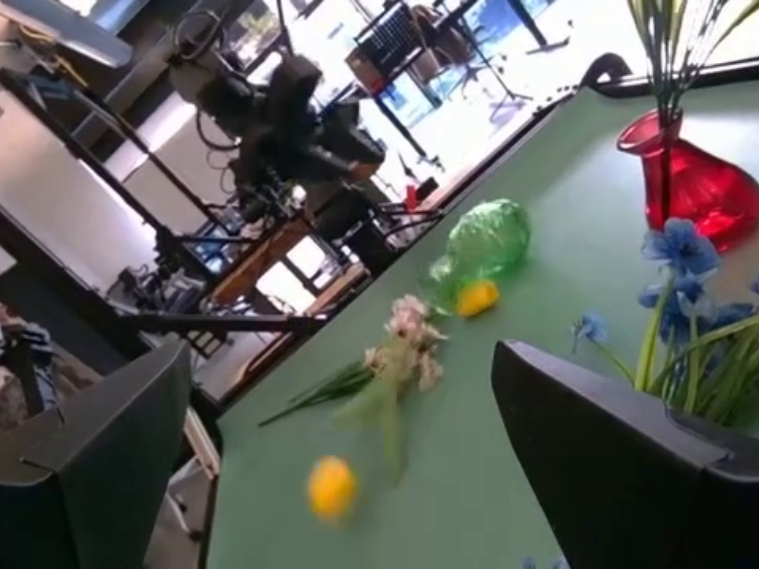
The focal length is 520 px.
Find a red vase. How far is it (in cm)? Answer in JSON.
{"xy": [717, 196], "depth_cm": 35.0}
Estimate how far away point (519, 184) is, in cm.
68.3
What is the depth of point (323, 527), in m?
0.454
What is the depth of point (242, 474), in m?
0.643
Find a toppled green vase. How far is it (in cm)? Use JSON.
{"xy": [489, 236], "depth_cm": 53.5}
